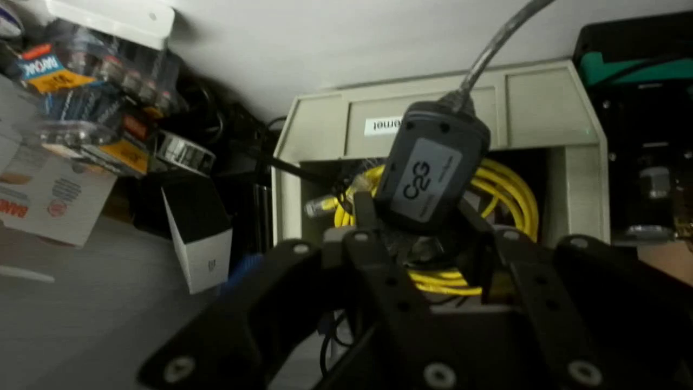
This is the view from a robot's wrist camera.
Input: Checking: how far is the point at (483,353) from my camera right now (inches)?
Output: 3 inches
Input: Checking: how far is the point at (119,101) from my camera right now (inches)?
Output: 12 inches
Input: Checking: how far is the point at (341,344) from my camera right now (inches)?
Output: 18 inches
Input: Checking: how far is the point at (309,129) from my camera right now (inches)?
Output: 11 inches
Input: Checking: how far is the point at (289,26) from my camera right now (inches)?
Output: 11 inches
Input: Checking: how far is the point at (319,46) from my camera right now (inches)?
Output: 12 inches
